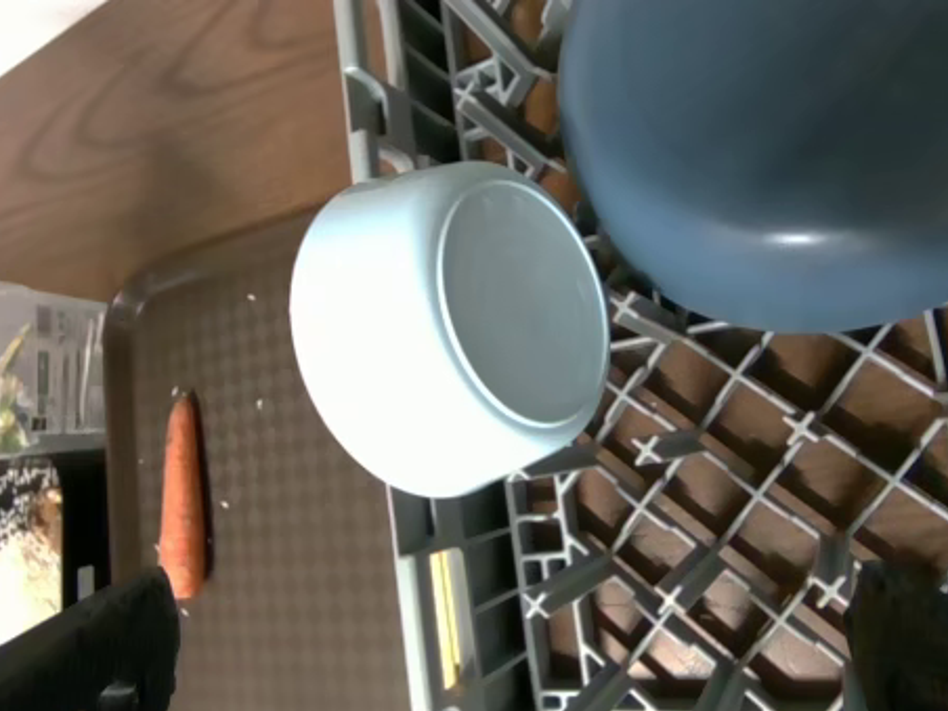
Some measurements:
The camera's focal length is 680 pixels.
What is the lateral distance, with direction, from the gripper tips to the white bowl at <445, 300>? 0.8 inches left.
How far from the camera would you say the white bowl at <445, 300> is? About 7.4 inches.
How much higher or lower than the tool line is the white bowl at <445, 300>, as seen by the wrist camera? 0.5 inches up.
